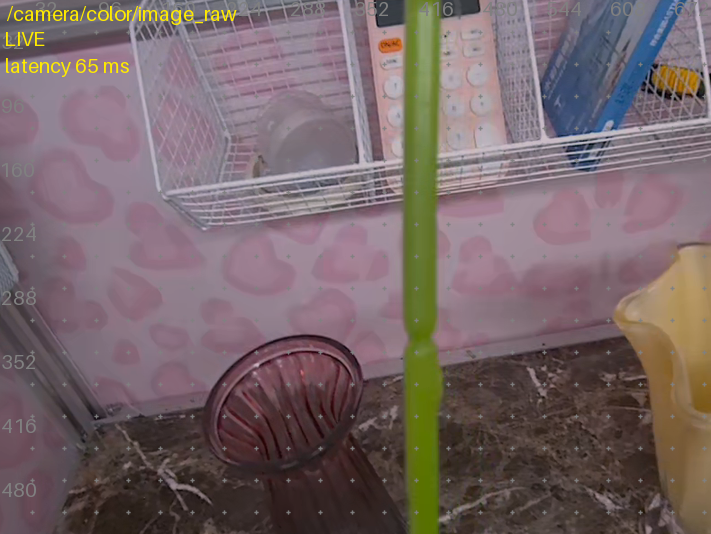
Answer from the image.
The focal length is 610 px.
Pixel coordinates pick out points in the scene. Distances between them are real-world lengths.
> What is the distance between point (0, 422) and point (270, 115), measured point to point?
~41.9 cm
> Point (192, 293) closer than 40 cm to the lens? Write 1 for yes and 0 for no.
0
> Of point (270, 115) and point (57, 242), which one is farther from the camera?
point (57, 242)
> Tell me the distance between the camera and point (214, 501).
~58.9 cm
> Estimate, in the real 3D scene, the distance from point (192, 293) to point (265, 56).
~25.2 cm
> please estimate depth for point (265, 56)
~50.4 cm
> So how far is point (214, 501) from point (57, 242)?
~27.5 cm
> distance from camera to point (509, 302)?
~62.4 cm
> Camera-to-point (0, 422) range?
~62.7 cm
